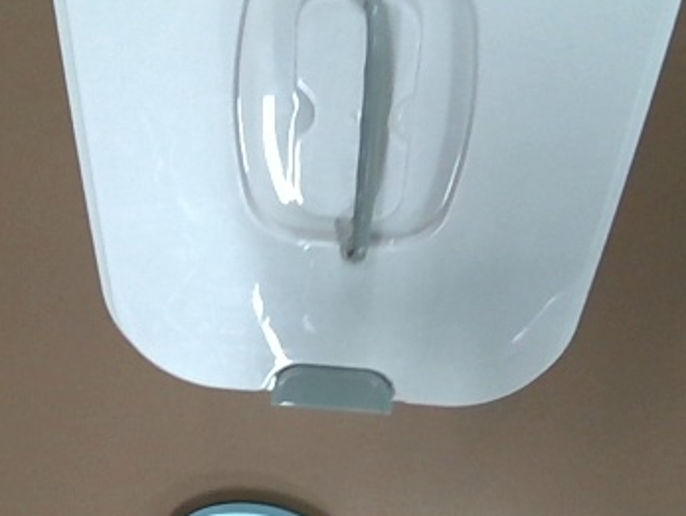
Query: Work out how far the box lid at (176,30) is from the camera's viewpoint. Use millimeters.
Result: 308
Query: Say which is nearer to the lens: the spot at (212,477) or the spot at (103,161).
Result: spot at (103,161)
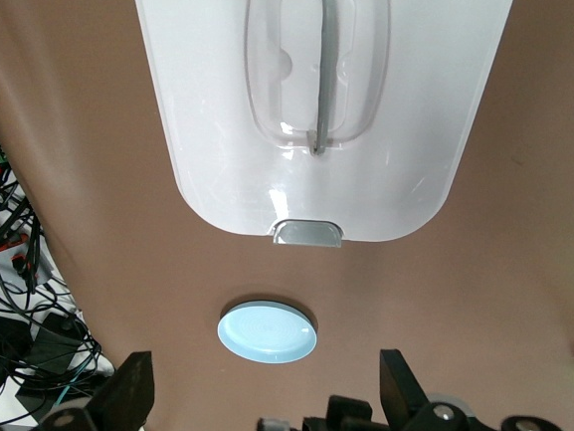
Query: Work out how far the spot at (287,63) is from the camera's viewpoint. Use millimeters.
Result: 270
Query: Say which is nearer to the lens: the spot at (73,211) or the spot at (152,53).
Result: spot at (152,53)
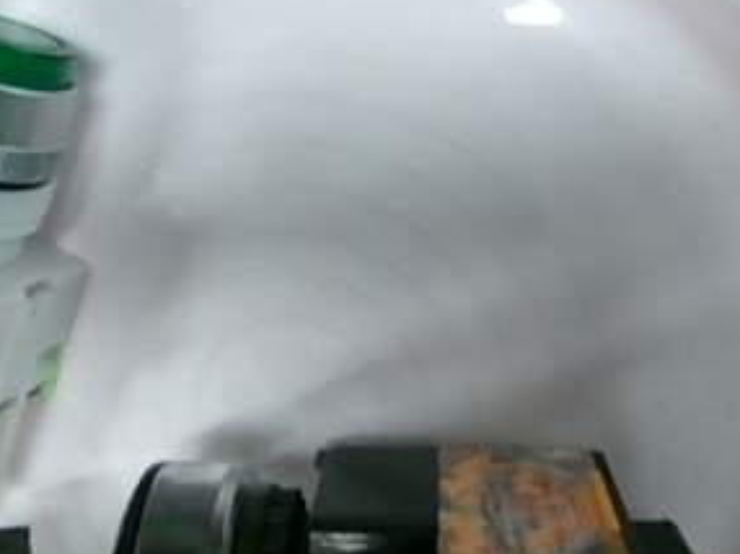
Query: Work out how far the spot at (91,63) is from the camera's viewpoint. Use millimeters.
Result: 157
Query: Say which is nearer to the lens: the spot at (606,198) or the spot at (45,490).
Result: spot at (606,198)
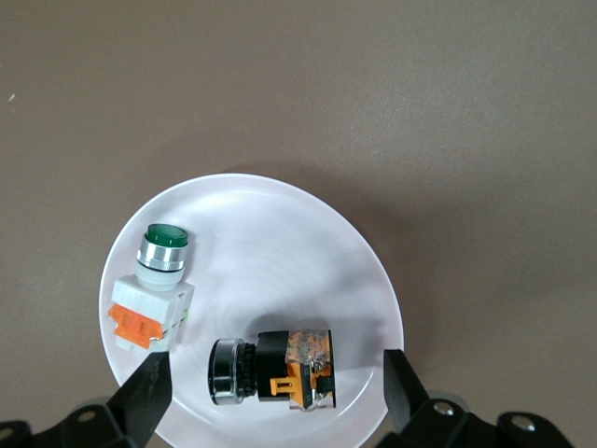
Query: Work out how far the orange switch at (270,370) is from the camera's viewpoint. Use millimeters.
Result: 190
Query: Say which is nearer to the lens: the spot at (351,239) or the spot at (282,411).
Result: spot at (351,239)
